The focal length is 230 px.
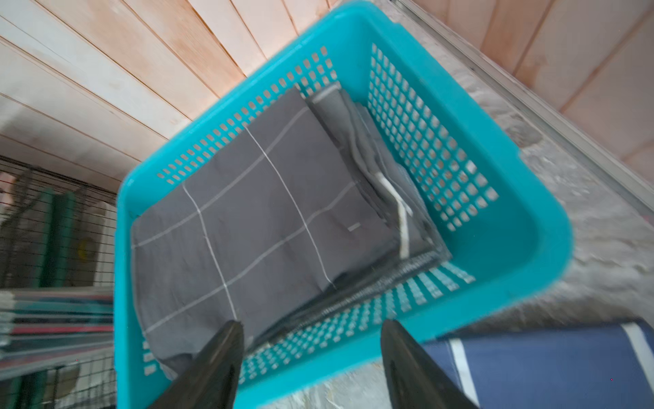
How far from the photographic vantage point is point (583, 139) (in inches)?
9.58

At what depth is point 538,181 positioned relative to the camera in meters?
0.13

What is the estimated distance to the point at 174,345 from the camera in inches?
8.43

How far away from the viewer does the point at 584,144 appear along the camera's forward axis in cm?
24.1

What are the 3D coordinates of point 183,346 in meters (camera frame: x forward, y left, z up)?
(0.214, 0.125, -0.125)

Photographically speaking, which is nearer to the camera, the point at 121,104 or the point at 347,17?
the point at 347,17

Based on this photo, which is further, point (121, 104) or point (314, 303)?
point (121, 104)

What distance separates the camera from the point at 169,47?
345 mm

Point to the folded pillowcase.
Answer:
(247, 219)

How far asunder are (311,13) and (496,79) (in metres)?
0.29

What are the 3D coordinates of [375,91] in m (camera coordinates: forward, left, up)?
(0.244, -0.062, 0.111)

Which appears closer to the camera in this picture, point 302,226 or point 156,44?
point 302,226

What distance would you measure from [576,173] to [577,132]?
75 millimetres

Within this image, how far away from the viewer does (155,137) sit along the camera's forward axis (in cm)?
44.5

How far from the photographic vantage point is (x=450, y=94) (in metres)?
0.16

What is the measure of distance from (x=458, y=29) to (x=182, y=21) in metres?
0.39

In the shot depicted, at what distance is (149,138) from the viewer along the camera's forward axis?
442 millimetres

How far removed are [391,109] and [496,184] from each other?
12.1 cm

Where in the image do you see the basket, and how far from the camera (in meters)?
(513, 247), 0.138 meters
